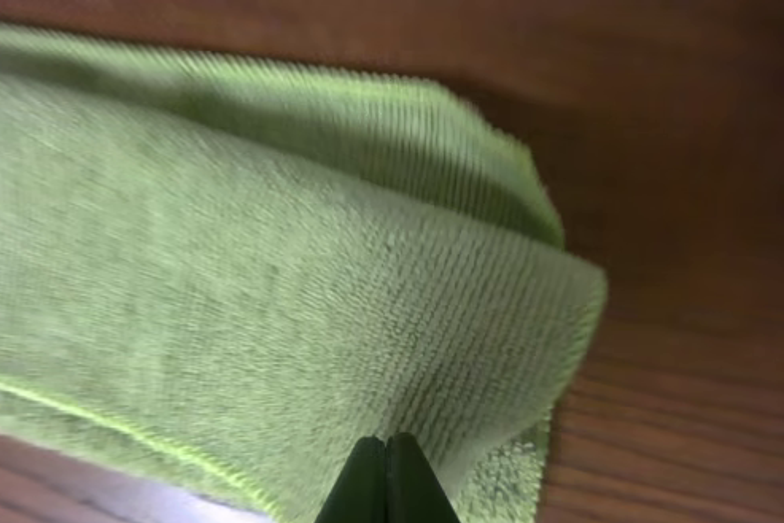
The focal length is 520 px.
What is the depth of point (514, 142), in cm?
13.4
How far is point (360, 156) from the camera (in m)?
0.14
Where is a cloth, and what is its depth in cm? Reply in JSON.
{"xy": [226, 271], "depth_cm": 12.7}
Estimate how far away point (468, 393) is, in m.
0.11
